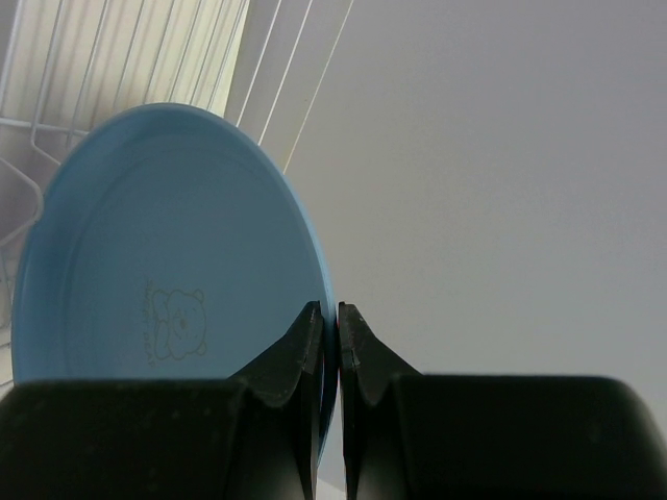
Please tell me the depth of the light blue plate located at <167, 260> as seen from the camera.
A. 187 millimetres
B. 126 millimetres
A

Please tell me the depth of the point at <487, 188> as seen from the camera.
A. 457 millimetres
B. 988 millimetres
A

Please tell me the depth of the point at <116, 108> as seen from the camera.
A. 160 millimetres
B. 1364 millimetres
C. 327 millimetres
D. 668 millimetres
C

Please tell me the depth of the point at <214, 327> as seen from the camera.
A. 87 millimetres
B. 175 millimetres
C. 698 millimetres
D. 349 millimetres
B

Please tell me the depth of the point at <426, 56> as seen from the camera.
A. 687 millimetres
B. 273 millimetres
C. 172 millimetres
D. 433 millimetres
D

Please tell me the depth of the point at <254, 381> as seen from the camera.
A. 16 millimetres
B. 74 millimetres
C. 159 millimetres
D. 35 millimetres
B

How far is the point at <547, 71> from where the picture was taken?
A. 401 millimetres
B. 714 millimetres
A

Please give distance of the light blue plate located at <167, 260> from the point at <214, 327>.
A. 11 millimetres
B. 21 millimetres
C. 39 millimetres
C

